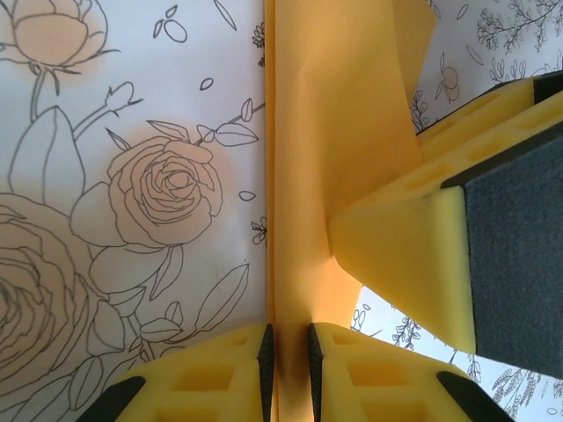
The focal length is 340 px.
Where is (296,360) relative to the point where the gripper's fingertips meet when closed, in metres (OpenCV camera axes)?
(0.001, 0.008, 0.003)

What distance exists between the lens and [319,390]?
0.246 ft

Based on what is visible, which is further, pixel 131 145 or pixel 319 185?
pixel 319 185

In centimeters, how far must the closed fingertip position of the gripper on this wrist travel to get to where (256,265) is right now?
2.2

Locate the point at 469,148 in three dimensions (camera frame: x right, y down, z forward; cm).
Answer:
(4.1, -1.4, 7.5)

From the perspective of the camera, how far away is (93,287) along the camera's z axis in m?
0.074

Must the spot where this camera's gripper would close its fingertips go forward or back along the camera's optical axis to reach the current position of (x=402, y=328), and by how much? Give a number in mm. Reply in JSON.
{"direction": "forward", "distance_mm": 33}

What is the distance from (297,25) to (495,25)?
11.6cm

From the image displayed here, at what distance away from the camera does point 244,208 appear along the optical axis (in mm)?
92

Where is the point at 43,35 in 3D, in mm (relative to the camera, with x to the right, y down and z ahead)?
(-48, -35, 68)

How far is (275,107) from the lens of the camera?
94mm

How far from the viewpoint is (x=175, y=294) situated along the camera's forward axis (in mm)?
83

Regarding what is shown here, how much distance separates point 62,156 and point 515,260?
90 millimetres

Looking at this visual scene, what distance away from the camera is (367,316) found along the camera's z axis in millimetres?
117

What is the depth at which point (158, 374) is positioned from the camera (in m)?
0.064

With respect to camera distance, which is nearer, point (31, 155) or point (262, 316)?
point (31, 155)

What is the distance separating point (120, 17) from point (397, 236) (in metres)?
0.077

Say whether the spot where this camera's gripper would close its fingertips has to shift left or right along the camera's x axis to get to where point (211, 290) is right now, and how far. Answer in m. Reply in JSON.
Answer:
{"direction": "left", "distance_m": 0.020}

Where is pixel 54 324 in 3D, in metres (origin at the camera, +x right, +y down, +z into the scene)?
(-0.047, 0.023, 0.070)

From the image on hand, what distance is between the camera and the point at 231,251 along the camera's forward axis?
0.090 metres

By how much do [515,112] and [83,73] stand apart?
4.19 inches

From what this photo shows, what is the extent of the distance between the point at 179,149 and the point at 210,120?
0.036 ft

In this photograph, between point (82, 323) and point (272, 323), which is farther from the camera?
point (272, 323)

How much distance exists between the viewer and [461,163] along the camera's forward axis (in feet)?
0.227

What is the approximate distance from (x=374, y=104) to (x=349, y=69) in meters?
0.015
